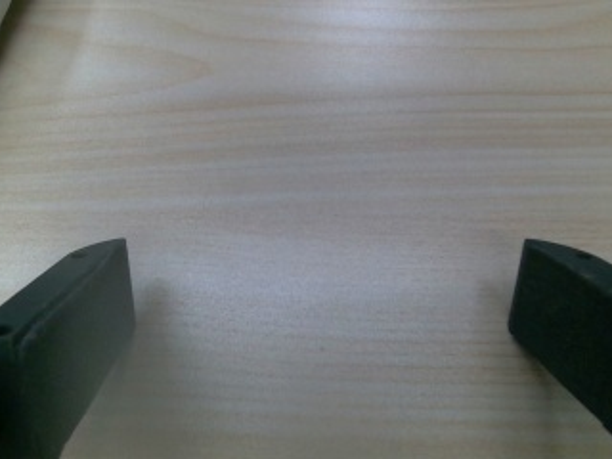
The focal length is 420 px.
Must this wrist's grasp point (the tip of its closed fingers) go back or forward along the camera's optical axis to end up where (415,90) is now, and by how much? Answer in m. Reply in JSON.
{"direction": "forward", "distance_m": 0.021}

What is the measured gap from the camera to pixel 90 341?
7.0cm

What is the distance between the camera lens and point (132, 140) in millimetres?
120

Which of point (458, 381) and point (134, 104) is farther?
point (134, 104)

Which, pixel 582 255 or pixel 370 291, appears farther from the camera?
pixel 370 291

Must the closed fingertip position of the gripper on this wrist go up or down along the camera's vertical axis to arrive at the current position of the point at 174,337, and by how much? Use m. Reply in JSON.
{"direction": "down", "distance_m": 0.017}

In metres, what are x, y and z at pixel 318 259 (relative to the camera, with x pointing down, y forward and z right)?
(0.008, 0.108, 0.003)

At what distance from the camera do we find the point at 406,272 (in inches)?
4.26

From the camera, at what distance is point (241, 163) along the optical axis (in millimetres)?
119

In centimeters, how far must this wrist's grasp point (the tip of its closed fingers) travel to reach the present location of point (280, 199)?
1.9

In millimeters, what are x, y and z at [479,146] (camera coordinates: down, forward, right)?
(-25, 126, 51)

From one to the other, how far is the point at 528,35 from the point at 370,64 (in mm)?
57

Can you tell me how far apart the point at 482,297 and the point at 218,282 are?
0.218ft

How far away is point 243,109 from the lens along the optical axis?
127 mm

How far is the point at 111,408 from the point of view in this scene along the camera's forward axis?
90 mm

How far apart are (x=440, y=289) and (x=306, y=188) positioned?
0.044 metres

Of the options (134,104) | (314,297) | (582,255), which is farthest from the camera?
(134,104)

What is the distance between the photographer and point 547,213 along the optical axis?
4.63 inches

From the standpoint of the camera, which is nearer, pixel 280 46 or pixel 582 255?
pixel 582 255

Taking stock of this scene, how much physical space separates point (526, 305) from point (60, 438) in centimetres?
8.8

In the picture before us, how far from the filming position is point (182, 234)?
0.109 metres

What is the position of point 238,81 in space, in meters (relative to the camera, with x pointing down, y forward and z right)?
(-0.047, 0.132, -0.022)

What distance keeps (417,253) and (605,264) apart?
0.135ft

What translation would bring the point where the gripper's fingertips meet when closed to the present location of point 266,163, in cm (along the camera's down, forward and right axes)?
(-2.7, 0.7, -1.4)

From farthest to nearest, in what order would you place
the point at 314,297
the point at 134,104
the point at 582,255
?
the point at 134,104 → the point at 314,297 → the point at 582,255

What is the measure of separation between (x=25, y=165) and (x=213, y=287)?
0.221 ft

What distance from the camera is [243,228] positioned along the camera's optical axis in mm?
111
